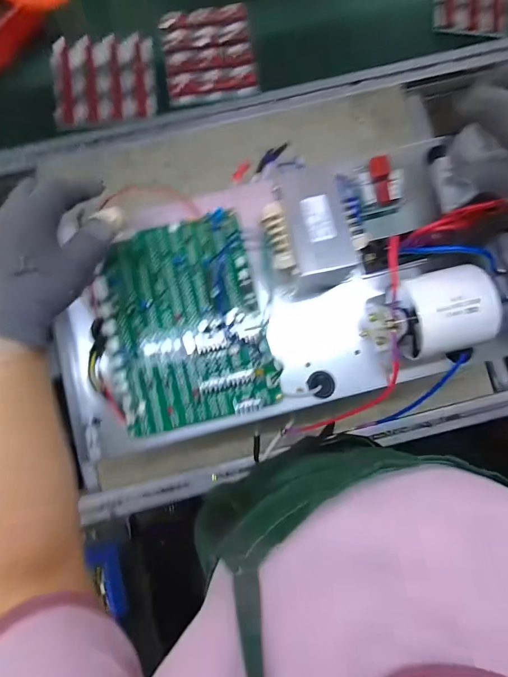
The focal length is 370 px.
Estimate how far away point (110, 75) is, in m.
0.68
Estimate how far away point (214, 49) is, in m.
0.68
